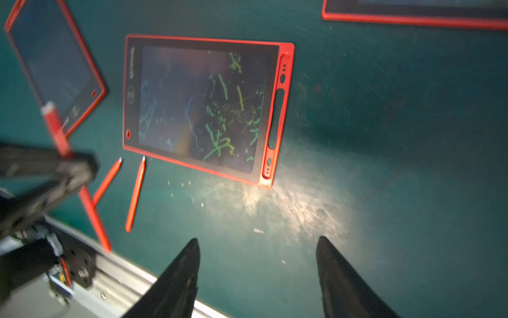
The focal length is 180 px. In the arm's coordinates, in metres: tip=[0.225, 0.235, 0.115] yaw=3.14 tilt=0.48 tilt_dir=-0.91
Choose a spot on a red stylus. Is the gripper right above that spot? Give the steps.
Red stylus: at (66, 154)
Where the gripper would land: (288, 191)
Offset right in the image ≈ -0.124 m
Offset up in the image ≈ 0.047 m
Image right, in the arm's axes = (cos(yaw), sin(yaw)) = (cos(3.14), sin(3.14)) = (-1.000, 0.002)
Image up, in the arm's axes = (-sin(yaw), cos(yaw)) = (-0.002, -1.000)
Move = offset right · image right + offset up · image up = -0.124 · (-1.000, 0.002) + 0.047 · (-0.002, -1.000) = (0.124, -0.047) m
Goal = tip + move = (0.225, 0.235) + (0.124, -0.047) = (0.349, 0.188) m
Length of the move = √(0.124² + (-0.047)²) = 0.133 m
Lined up (within 0.02 m)? 0.133 ≥ 0.02, so no
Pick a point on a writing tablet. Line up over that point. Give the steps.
Writing tablet: at (203, 119)
Where the gripper would land: (288, 191)
Offset right in the image ≈ -0.104 m
Offset up in the image ≈ 0.075 m
Image right, in the arm's axes = (cos(yaw), sin(yaw)) = (cos(3.14), sin(3.14)) = (-1.000, 0.002)
Image up, in the arm's axes = (-sin(yaw), cos(yaw)) = (-0.002, -1.000)
Move = offset right · image right + offset up · image up = -0.104 · (-1.000, 0.002) + 0.075 · (-0.002, -1.000) = (0.104, -0.075) m
Goal = tip + move = (0.225, 0.235) + (0.104, -0.075) = (0.329, 0.160) m
Length of the move = √(0.104² + (-0.075)²) = 0.128 m
Lined up already (within 0.02 m)? 0.128 ≥ 0.02, so no
